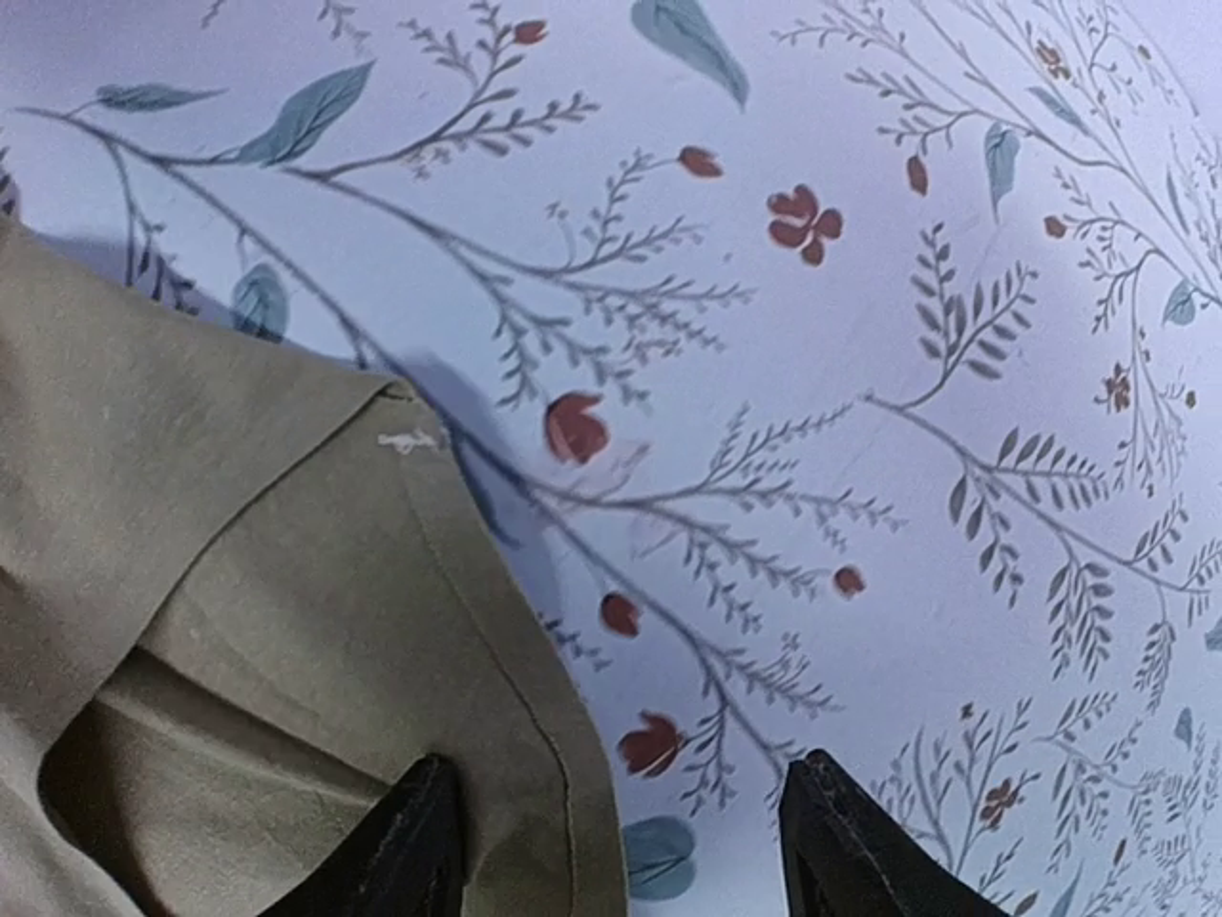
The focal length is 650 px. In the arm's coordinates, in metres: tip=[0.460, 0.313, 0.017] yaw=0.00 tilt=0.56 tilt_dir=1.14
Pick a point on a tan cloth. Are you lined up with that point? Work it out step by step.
Tan cloth: pixel (210, 511)
Going straight down, the gripper lands at: (611, 768)
Error right in the image: about -0.063 m
Error up in the image: about 0.045 m
Image right, in the arm's axes = (cos(yaw), sin(yaw)) = (cos(0.00), sin(0.00)) = (1.000, 0.000)
Image up, in the arm's axes = (-sin(yaw), cos(yaw)) = (0.000, 1.000)
Move = error right * image right + error up * image up = -0.063 * (1.000, 0.000) + 0.045 * (0.000, 1.000) = (-0.063, 0.045) m
Goal = tip + move = (0.460, 0.313) + (-0.063, 0.045) = (0.397, 0.358) m
Length of the move = sqrt((-0.063)^2 + 0.045^2) = 0.077 m
Lined up (within 0.02 m)? 0.077 >= 0.02, so no
